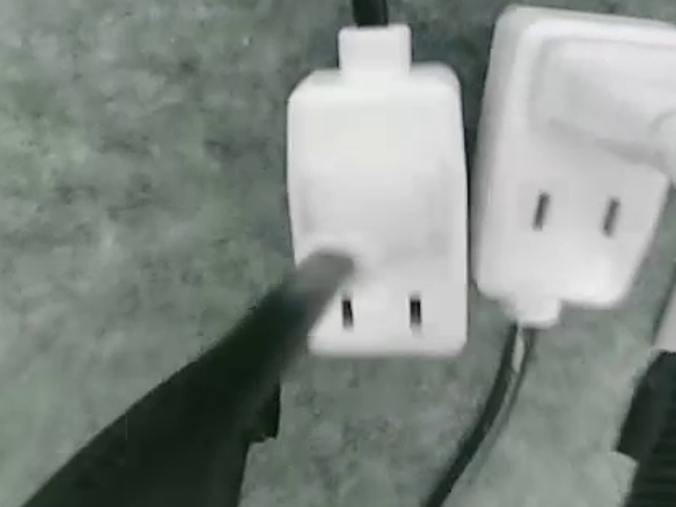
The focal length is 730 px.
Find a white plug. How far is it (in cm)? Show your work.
Position in the image: (375, 134)
Edges: (372, 29), (382, 353)
Apparent size = √((382 − 372)² + (353 − 29)²) = 324 px
True size ≈ 5.5 cm
Depth = focal length × true size / apparent size = 730 × 5.5 / 324 = 12.4 cm
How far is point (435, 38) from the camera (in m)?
0.132
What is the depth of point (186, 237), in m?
0.146
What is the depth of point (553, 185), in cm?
12.3
